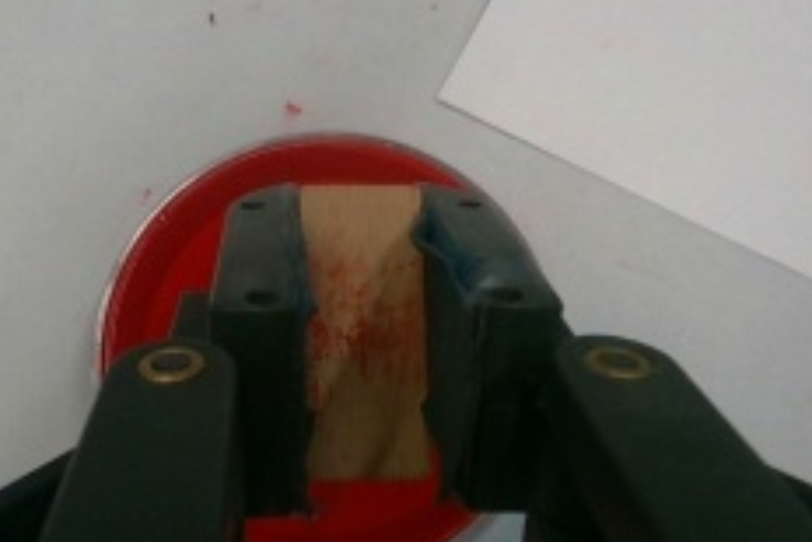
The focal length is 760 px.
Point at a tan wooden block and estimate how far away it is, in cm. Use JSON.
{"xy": [365, 319], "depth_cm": 10.5}
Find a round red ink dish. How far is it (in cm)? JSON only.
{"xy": [159, 291], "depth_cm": 13.6}
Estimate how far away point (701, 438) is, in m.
0.068
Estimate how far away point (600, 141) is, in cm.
14.9
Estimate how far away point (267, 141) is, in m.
0.141
